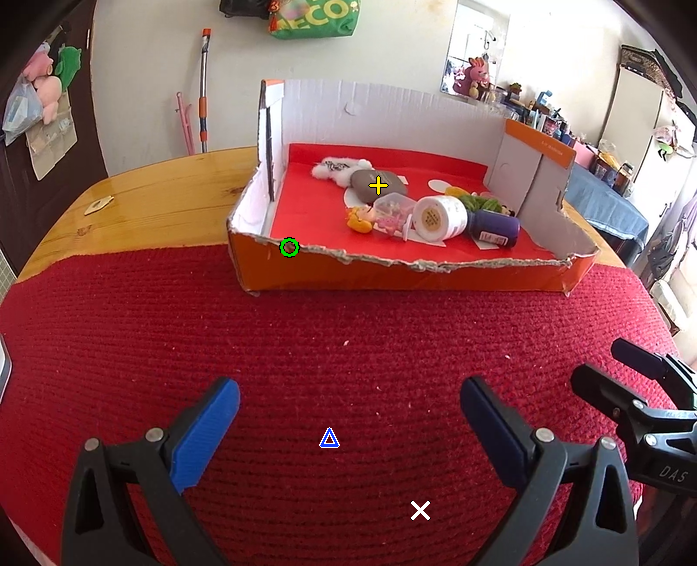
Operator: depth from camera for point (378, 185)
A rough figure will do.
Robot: 0.22 metres
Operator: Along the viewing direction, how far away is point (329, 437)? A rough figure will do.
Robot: 0.11 metres
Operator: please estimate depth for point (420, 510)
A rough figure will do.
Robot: 0.09 metres
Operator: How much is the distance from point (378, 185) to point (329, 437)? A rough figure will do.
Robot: 0.21 metres
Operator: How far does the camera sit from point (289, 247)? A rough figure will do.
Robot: 0.12 metres
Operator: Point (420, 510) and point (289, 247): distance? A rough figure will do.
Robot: 0.13 metres
